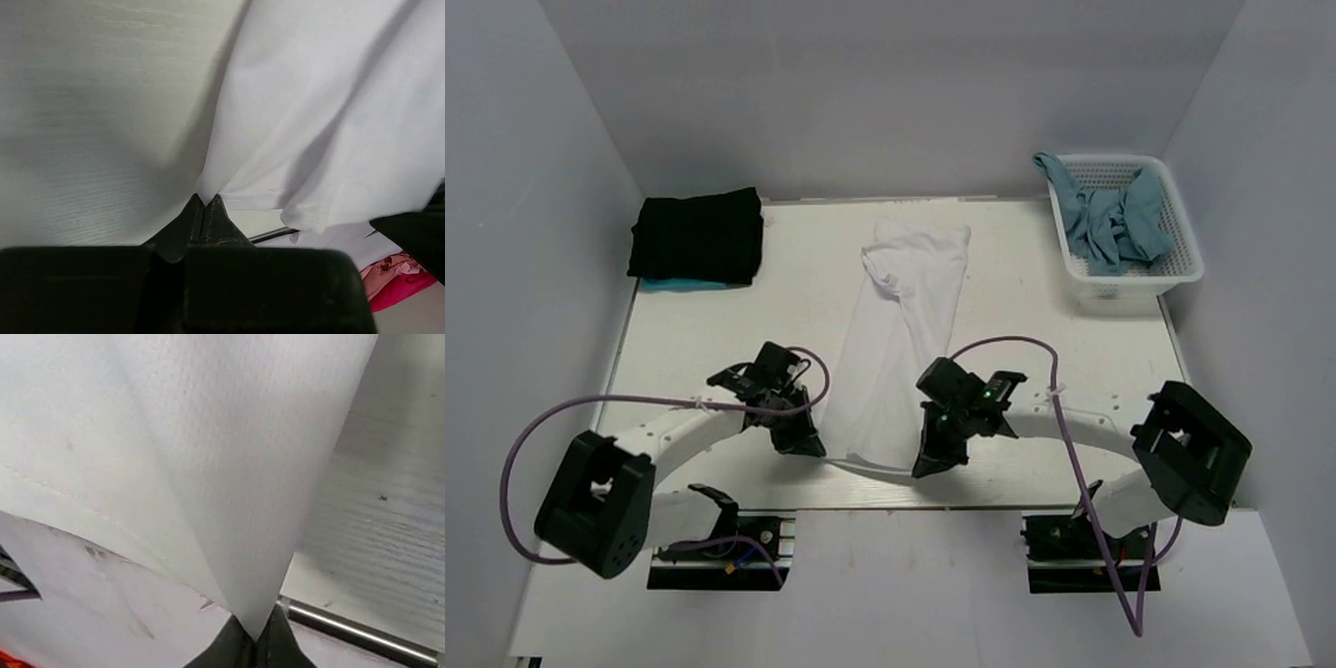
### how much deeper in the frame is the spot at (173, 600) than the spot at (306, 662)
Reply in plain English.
The spot at (173, 600) is farther by 0.151 m.

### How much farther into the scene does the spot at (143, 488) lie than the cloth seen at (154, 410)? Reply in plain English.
0.042 m more distance.

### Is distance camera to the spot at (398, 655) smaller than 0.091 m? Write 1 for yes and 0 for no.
0

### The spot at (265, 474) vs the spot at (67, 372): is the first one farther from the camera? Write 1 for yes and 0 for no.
0

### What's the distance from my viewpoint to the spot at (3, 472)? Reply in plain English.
The camera is 0.173 m from the spot at (3, 472).

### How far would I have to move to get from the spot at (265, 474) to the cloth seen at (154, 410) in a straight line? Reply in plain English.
Just about 0.025 m.

